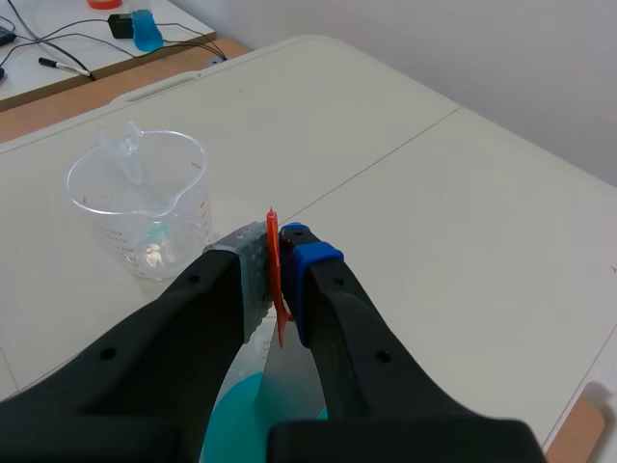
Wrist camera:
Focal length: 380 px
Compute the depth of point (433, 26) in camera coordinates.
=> 58.8 cm
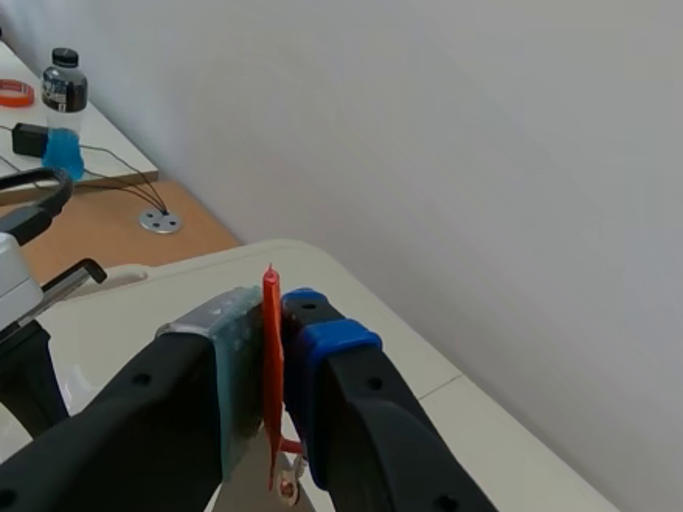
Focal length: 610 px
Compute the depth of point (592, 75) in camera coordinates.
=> 61.4 cm
